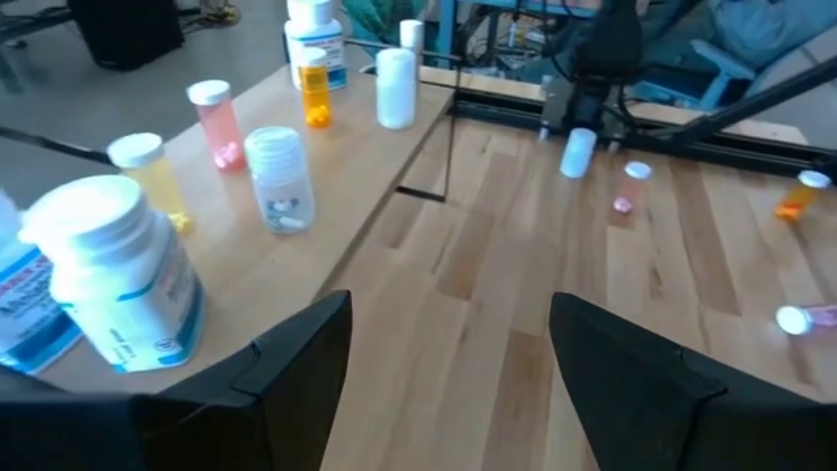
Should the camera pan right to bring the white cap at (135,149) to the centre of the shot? no
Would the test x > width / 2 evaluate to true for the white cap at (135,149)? no
